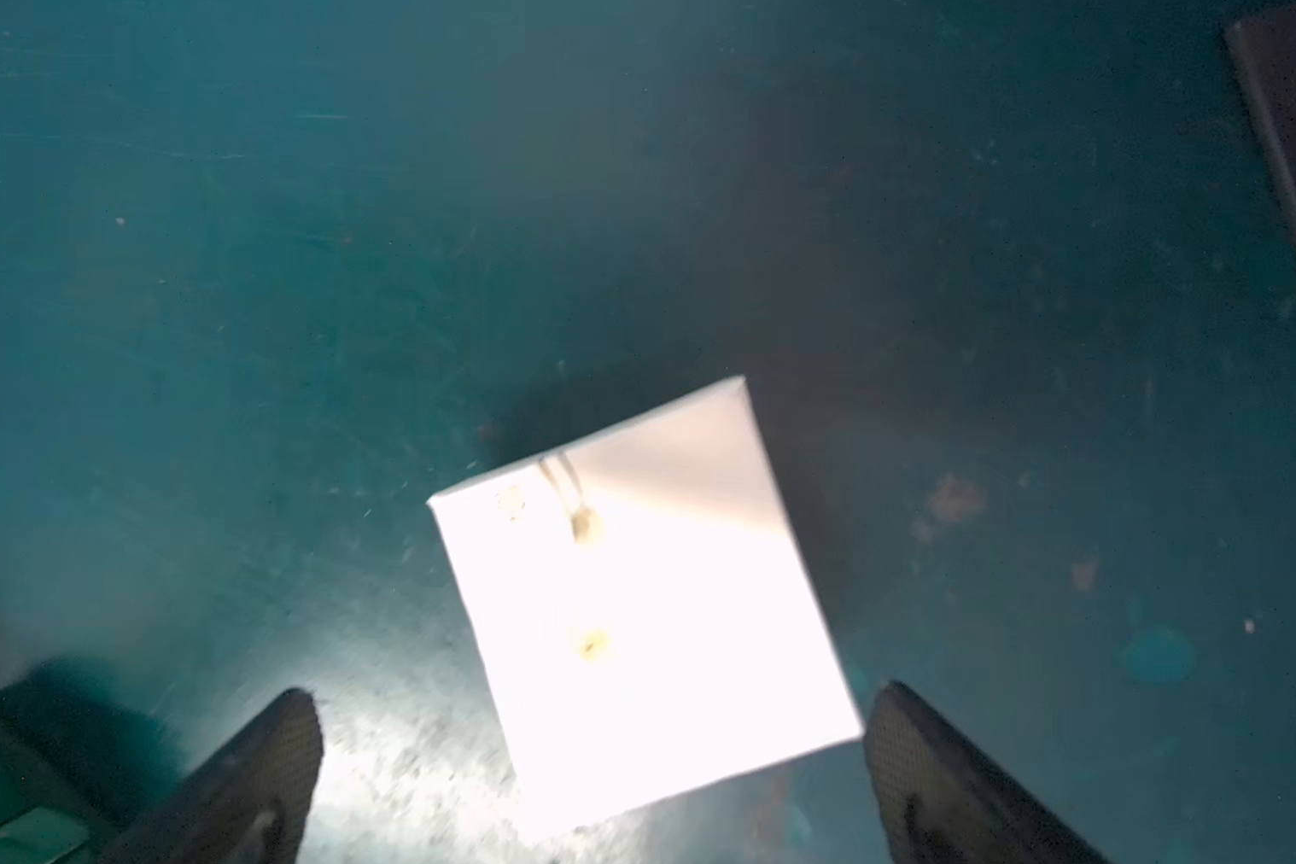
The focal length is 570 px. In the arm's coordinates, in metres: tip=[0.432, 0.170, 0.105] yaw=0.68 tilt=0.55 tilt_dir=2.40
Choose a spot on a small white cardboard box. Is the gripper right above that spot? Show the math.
Small white cardboard box: pixel (662, 668)
Going straight down, the gripper lands at: (615, 642)
Error right in the image ≈ 0.011 m
Error up in the image ≈ -0.007 m
Image right, in the arm's axes = (cos(yaw), sin(yaw)) = (cos(0.68), sin(0.68)) = (0.778, 0.629)
Image up, in the arm's axes = (-sin(yaw), cos(yaw)) = (-0.629, 0.778)
Move = error right * image right + error up * image up = 0.011 * (0.778, 0.629) + (-0.007) * (-0.629, 0.778) = (0.013, 0.001) m
Goal = tip + move = (0.432, 0.170) + (0.013, 0.001) = (0.445, 0.171) m
Distance to move = sqrt(0.013^2 + 0.001^2) = 0.013 m
Lined up (within 0.02 m)? 0.013 < 0.02, so yes
